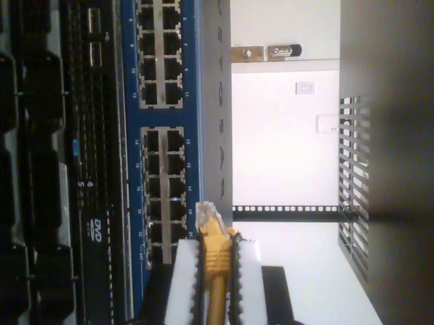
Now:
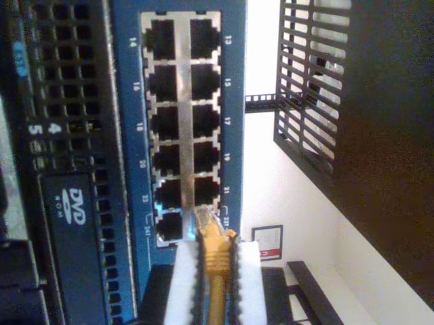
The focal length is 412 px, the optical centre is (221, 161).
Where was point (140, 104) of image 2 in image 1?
[139, 175]
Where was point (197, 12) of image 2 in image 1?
[171, 126]
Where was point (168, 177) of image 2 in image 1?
[154, 221]
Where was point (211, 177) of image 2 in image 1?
[180, 224]
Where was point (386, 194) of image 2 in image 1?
[395, 285]
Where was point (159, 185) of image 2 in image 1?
[149, 226]
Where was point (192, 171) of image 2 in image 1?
[169, 219]
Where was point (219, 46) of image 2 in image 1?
[184, 144]
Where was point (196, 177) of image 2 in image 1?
[172, 223]
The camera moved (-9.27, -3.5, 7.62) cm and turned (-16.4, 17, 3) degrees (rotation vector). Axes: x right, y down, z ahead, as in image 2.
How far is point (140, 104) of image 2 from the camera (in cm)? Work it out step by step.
Match in image 1: (139, 175)
Lens distortion: small
Corrected for the turn = (139, 175) rotated by (16.4, -17, -3) degrees = (-9, 57)
Parallax in x = -9 − 140 = -149 px
Pixels from centre = -9 − 221 = -230 px
Depth = (focal length × move right − pixels from centre × move ahead) ÷ parallax = (412 × (-9.27) − (-230) × 7.62) ÷ (-149) = (-3819.24 − (-1752.6)) ÷ (-149) = -2066.64 ÷ (-149) = 13.9 cm
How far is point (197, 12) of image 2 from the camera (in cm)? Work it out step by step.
Match in image 1: (171, 126)
Lens distortion: small
Corrected for the turn = (171, 126) rotated by (16.4, -17, -3) degrees = (23, -3)
Parallax in x = 23 − 197 = -174 px
Pixels from centre = 23 − 221 = -198 px
Depth = (focal length × move right − pixels from centre × move ahead) ÷ parallax = (412 × (-9.27) − (-198) × 7.62) ÷ (-174) = (-3819.24 − (-1508.76)) ÷ (-174) = -2310.48 ÷ (-174) = 13.3 cm
